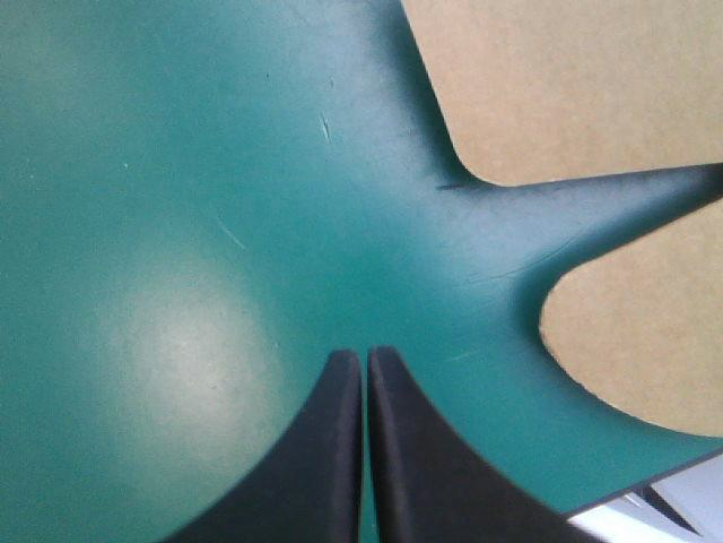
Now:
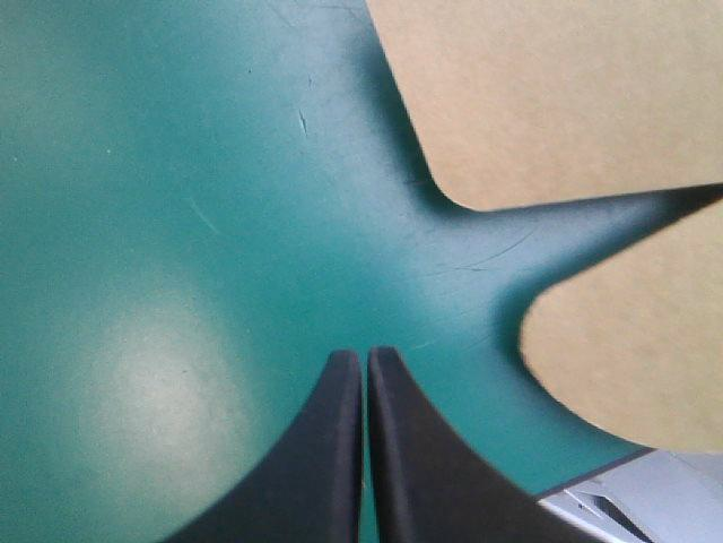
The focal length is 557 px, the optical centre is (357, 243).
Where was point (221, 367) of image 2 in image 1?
[250, 386]
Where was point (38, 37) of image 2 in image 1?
[44, 48]
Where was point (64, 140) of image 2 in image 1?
[78, 156]
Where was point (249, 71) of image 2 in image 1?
[266, 75]
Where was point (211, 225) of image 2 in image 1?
[234, 240]
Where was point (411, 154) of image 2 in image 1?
[442, 157]
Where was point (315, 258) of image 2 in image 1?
[343, 271]
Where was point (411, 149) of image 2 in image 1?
[442, 153]
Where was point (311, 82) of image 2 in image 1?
[332, 84]
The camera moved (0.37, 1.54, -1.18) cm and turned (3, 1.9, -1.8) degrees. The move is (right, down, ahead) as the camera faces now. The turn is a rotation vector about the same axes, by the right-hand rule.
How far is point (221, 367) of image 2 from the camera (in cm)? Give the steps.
Same point in image 1: (250, 386)
Lens distortion: small
Without the rotation = (250, 386) rotated by (-3, -1.9, 1.8) degrees = (224, 415)
Disparity in y = 415 - 367 = 48 px
Pixels from centre = 415 - 243 = 172 px
Depth = (focal length * move down - pixels from centre * move ahead) / disparity = (557 * 1.54 - 172 * (-1.18)) / 48 = (857.78 - (-202.96)) / 48 = 1060.74 / 48 = 22.1 cm
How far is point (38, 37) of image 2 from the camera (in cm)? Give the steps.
Same point in image 1: (44, 48)
Lens distortion: small
Without the rotation = (44, 48) rotated by (-3, -1.9, 1.8) degrees = (31, 67)
Disparity in y = 67 - 37 = 30 px
Pixels from centre = 67 - 243 = -176 px
Depth = (focal length * move down - pixels from centre * move ahead) / disparity = (557 * 1.54 - (-176) * (-1.18)) / 30 = (857.78 - 207.68) / 30 = 650.1 / 30 = 21.7 cm
